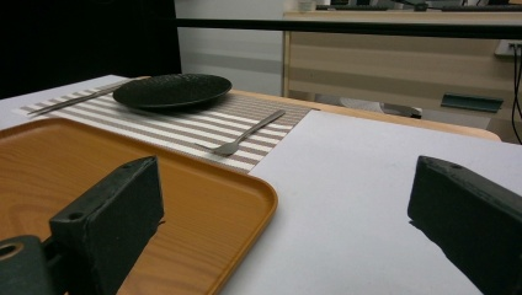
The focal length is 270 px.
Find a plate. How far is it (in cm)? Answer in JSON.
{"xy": [164, 91], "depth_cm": 51.0}
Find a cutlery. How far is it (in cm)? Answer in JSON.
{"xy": [227, 149], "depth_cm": 32.4}
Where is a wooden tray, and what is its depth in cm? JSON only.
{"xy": [58, 154], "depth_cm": 31.0}
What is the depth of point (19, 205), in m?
0.229
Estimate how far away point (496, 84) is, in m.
1.114
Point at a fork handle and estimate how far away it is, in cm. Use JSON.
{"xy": [280, 113], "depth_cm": 42.1}
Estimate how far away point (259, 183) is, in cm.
24.6
